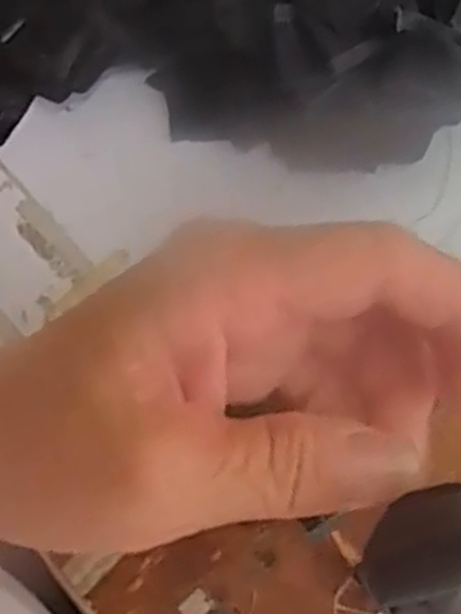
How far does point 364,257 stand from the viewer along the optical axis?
0.164m

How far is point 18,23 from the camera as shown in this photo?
1.493 ft

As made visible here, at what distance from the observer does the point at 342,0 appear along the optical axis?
377 millimetres

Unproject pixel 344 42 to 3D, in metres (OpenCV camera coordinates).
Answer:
(0.053, -0.122, 0.378)

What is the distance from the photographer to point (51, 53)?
0.442 m

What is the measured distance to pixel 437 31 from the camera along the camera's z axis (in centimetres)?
37.8

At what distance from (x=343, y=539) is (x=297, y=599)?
3.0 cm

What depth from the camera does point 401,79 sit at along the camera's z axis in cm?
40.2

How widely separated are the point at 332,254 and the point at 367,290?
10 mm

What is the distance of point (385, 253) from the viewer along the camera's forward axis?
0.164 meters

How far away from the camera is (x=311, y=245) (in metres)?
0.165

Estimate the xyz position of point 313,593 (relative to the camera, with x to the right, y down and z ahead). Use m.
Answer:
(0.035, 0.116, 0.368)

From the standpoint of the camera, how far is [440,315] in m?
0.168

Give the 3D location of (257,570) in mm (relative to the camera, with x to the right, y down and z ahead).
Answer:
(12, 107, 372)
